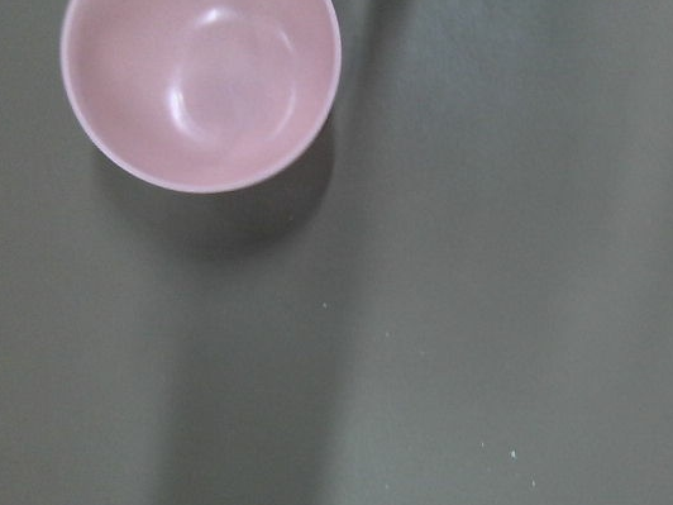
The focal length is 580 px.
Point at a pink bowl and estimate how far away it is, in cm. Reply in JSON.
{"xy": [200, 79], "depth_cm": 33.9}
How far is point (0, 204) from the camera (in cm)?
33.6
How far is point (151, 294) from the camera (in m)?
0.336
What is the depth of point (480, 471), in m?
0.335
